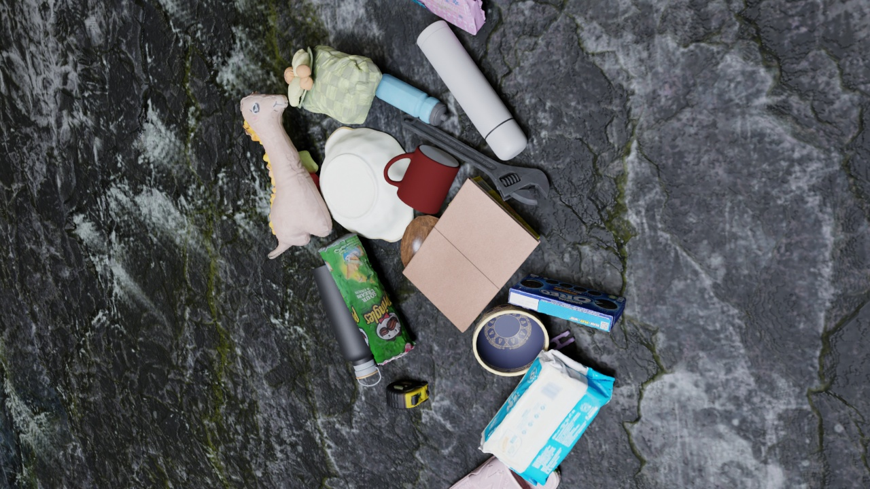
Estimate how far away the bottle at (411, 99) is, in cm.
97.0
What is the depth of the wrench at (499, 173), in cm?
93.9
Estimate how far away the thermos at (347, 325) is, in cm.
110.5
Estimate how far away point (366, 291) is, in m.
1.01
